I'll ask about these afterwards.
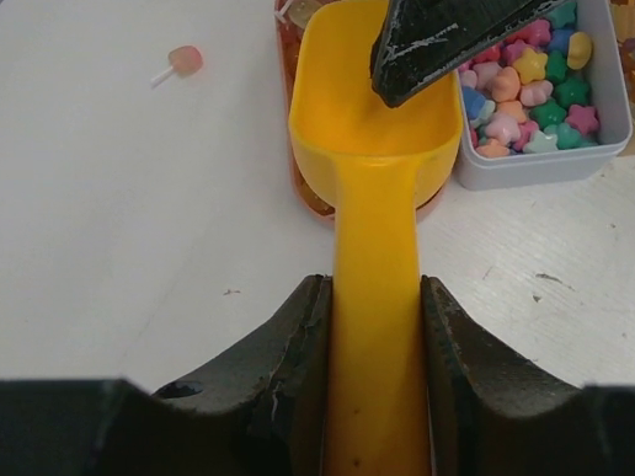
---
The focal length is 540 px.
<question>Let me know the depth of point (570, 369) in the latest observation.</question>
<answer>~330 millimetres</answer>
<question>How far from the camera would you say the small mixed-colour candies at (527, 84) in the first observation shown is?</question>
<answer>~349 millimetres</answer>
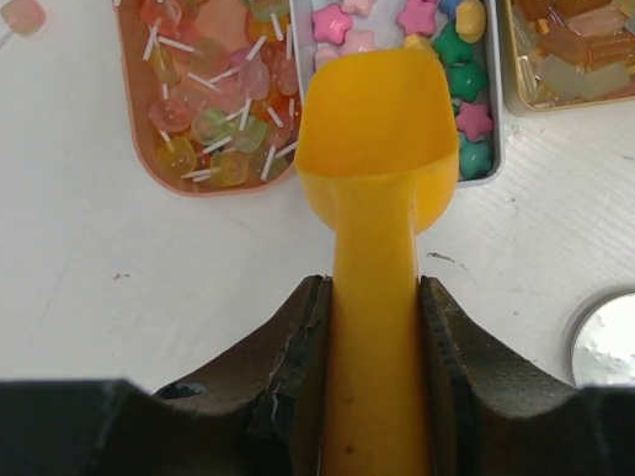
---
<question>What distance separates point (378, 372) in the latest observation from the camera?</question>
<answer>~113 millimetres</answer>
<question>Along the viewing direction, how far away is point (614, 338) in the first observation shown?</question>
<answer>~327 millimetres</answer>
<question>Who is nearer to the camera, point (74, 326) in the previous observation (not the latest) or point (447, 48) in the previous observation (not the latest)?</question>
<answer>point (447, 48) in the previous observation (not the latest)</answer>
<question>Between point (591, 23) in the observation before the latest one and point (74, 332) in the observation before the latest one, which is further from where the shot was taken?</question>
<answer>point (74, 332) in the observation before the latest one</answer>
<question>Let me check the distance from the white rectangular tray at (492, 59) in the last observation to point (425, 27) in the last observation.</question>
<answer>~48 millimetres</answer>
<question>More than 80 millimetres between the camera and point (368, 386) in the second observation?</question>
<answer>yes</answer>
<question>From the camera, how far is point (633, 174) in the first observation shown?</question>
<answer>~342 millimetres</answer>
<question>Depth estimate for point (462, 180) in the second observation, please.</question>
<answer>~305 millimetres</answer>
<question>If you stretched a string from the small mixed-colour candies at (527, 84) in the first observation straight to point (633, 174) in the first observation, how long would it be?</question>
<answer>~96 millimetres</answer>
